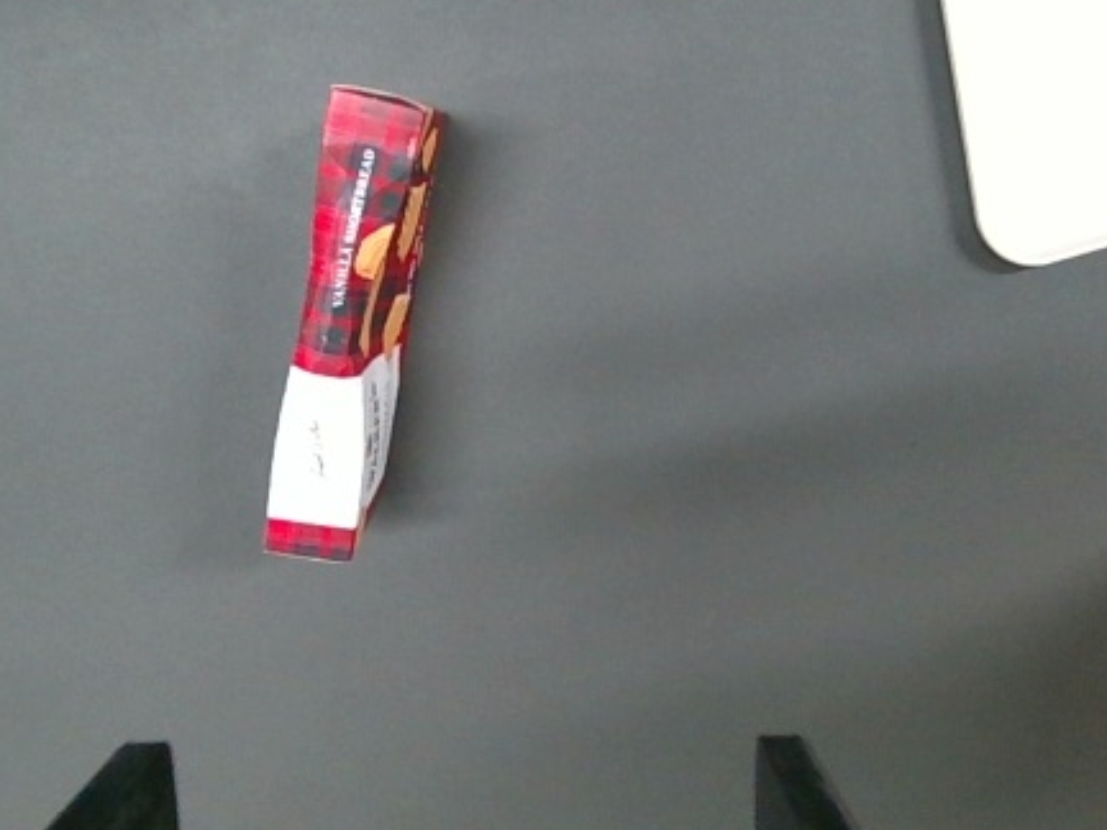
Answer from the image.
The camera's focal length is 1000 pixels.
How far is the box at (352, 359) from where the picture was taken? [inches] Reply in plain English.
The distance between the lens and the box at (352, 359) is 19.0 inches.

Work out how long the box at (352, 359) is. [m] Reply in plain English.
The span of the box at (352, 359) along its longest direction is 0.231 metres.

